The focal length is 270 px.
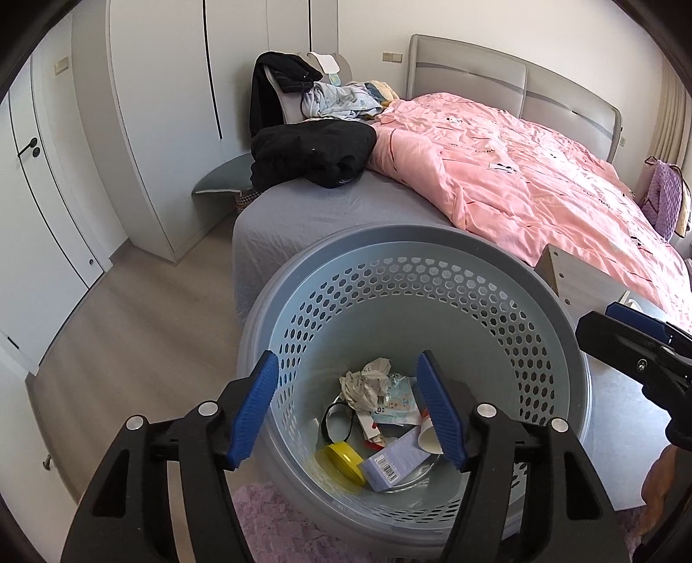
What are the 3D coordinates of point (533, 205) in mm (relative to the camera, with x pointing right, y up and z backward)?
(485, 236, -542)

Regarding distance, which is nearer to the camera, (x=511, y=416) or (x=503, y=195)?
(x=511, y=416)

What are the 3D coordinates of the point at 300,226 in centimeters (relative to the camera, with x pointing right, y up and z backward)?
(-9.6, 14.1, -52.4)

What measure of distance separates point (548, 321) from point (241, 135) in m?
1.599

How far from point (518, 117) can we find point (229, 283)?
2.259m

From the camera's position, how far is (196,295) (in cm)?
102.5

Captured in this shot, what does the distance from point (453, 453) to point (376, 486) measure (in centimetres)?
24.2

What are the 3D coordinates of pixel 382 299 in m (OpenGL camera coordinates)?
(0.039, -0.004, -0.296)

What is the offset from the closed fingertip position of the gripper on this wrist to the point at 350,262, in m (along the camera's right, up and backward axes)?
(0.003, 0.065, -0.114)

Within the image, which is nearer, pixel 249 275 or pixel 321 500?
pixel 321 500

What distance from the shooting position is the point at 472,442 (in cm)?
6.4

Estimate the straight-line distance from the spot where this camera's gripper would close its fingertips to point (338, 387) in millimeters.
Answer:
248

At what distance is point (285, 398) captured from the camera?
0.195 metres

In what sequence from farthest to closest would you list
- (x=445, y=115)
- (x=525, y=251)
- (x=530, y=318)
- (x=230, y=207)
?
1. (x=230, y=207)
2. (x=445, y=115)
3. (x=525, y=251)
4. (x=530, y=318)

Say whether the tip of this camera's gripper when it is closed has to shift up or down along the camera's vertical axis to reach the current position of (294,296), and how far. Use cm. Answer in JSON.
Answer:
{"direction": "up", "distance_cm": 3.5}

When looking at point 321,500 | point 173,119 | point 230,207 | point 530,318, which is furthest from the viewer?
point 230,207

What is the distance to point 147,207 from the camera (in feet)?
2.953

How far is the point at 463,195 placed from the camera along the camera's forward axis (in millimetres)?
499

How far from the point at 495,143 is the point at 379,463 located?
1.169 metres

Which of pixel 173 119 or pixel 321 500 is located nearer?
pixel 321 500

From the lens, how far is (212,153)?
1103mm

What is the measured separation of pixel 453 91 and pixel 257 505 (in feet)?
7.810

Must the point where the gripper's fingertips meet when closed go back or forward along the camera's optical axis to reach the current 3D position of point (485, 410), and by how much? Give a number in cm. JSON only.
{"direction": "back", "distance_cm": 5.9}

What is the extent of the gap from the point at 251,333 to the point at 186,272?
1198 millimetres

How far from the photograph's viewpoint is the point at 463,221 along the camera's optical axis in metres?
0.485

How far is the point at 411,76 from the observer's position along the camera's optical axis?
151.5cm

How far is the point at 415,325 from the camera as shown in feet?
1.048
